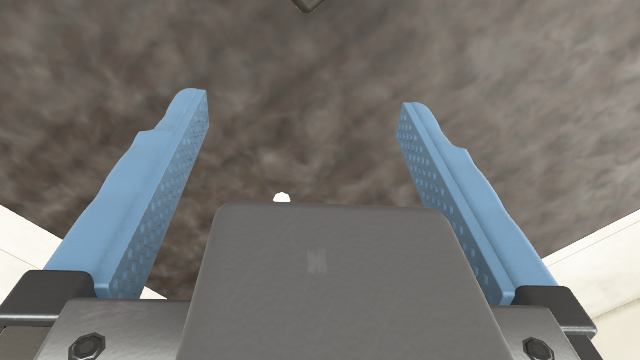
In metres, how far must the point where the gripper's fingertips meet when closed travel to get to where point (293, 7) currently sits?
0.295

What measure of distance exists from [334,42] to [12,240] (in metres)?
1.720

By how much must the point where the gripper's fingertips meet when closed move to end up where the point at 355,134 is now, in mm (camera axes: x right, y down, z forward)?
(53, -31, 342)

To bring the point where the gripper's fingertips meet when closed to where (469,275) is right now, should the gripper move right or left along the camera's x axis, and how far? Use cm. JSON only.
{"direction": "right", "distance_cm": 2.3}

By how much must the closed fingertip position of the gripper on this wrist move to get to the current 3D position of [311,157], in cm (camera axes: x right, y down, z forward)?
(-0.5, -0.2, 35.8)

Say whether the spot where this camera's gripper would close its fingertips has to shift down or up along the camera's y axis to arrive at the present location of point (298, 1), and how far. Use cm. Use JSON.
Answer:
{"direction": "up", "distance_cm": 10.4}

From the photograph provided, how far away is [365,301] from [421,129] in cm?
11.5

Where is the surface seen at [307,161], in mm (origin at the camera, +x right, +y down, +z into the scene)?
(-17, -25, 528)

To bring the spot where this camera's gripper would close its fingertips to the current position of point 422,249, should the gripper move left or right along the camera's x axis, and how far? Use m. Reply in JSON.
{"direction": "right", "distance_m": 0.018}

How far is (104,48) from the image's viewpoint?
428 millimetres

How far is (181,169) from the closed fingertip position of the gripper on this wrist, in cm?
6.2

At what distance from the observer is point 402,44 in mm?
445

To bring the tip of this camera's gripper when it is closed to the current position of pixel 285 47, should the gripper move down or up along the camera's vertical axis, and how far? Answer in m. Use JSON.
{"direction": "up", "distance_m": 0.121}

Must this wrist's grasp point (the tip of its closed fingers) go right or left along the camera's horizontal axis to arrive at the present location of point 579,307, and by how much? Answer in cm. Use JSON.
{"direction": "right", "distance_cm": 5.9}

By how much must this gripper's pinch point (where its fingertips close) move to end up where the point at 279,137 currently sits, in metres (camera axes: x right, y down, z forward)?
(-0.046, -0.027, 0.338)

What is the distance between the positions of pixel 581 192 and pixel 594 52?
8.73 inches

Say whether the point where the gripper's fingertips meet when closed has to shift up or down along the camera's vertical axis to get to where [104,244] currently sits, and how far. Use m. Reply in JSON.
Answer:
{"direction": "down", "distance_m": 0.042}

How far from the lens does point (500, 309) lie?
2.62 inches

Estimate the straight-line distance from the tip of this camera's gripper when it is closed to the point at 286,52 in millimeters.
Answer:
302

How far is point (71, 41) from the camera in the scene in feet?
1.385
